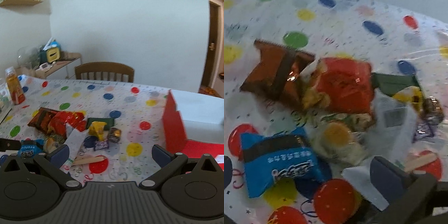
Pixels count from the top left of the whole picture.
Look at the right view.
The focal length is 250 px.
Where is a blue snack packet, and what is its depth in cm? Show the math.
Location: (281, 163)
Opposite edges: (243, 167), (313, 151)
Size in pixels = √((313 − 243)² + (167 − 151)²) = 72 px
Real size ≈ 7.0 cm
Depth = focal length × real size ÷ size in pixels = 250 × 7.0 ÷ 72 = 24.3 cm
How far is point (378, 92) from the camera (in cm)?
27.4
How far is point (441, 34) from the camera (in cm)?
53.2
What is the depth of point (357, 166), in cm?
24.5
